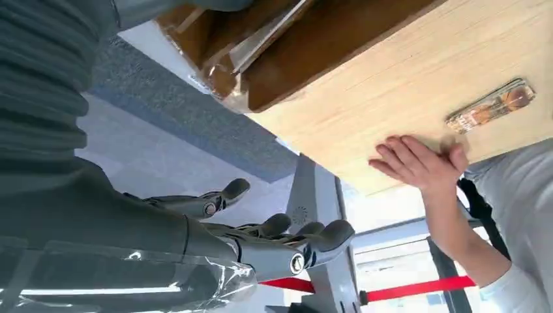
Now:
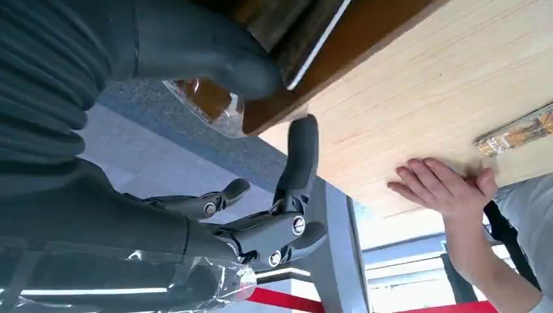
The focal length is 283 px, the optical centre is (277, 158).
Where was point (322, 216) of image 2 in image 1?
[312, 200]
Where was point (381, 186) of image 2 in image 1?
[364, 164]
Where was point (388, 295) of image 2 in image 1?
[377, 276]
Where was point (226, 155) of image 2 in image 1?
[217, 142]
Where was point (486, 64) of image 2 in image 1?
[451, 46]
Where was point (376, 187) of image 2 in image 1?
[359, 165]
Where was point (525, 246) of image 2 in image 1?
[498, 221]
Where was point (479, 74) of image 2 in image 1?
[446, 55]
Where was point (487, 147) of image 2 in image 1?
[457, 125]
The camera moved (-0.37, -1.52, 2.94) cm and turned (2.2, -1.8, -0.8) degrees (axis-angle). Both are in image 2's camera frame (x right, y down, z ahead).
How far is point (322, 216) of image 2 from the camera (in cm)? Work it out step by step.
Match in image 1: (312, 200)
Lens distortion: small
With the camera's turn undone = (312, 200) rotated by (-2.2, 1.8, 0.8) degrees = (321, 212)
Parallax in y = 212 - 216 = -4 px, too small to triangulate
Depth ≈ 129.2 cm
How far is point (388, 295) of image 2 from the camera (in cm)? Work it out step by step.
Match in image 1: (377, 276)
Lens distortion: small
With the camera's turn undone = (377, 276) rotated by (-2.2, 1.8, 0.8) degrees = (387, 292)
Parallax in y = 292 - 295 = -3 px, too small to triangulate
Depth ≈ 404.7 cm
